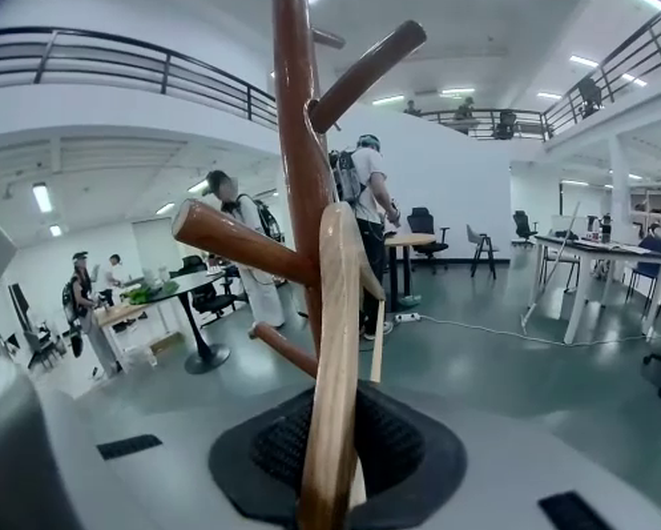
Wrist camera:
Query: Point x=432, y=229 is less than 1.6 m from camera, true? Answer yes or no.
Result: No
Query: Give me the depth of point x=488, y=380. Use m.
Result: 0.99 m
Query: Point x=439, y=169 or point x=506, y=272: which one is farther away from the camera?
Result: Point x=439, y=169
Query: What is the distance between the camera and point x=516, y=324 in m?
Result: 1.45 m
